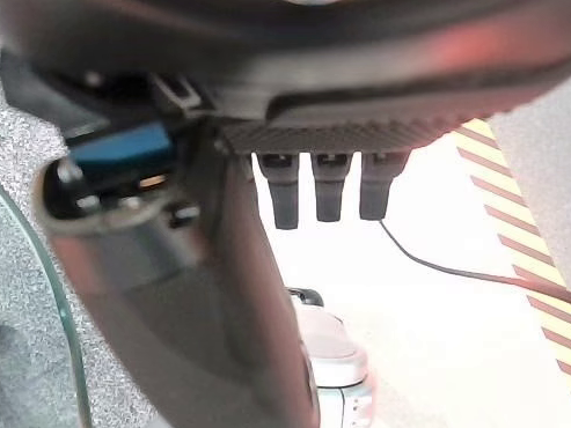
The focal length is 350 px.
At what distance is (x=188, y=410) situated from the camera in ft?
0.227

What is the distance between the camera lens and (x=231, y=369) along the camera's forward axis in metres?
0.066

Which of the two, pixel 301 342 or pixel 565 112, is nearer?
pixel 301 342

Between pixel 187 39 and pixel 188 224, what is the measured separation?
2.4 centimetres

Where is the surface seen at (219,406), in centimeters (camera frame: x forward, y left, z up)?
(7.1, 1.4, -4.1)

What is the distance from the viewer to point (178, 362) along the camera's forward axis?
0.062m

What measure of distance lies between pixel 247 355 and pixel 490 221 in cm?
62.4

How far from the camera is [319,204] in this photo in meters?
0.167

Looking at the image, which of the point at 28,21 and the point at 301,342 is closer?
the point at 28,21

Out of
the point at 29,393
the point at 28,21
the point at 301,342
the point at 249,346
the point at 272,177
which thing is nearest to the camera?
the point at 28,21

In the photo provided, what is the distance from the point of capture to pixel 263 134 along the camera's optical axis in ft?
0.212

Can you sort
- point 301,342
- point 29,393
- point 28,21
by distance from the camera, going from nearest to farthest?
point 28,21 → point 301,342 → point 29,393

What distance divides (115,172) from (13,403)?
0.715 meters

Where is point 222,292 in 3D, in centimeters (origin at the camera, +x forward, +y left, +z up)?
(5.9, 1.1, -1.3)

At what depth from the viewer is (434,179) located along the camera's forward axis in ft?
1.993

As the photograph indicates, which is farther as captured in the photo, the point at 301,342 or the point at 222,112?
the point at 301,342

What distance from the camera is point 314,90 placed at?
0.168 feet

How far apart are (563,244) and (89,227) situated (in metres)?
0.701

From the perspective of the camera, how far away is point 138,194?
0.052 m

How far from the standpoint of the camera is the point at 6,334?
0.568m

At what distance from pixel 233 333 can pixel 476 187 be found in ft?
2.075

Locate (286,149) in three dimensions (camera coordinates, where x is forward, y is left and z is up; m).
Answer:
(0.073, 0.000, 0.013)

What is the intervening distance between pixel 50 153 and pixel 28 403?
40.6 cm
